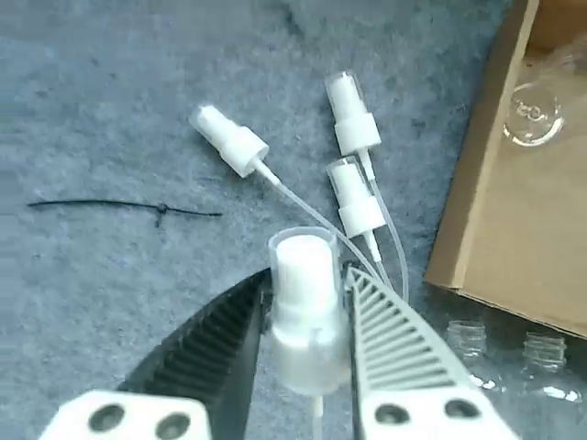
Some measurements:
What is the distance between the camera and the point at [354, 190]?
22.1 centimeters
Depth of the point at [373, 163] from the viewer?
23.8 centimeters
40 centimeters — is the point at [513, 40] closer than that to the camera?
yes
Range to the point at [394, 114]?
23.9 centimeters
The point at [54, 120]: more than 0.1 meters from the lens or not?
yes
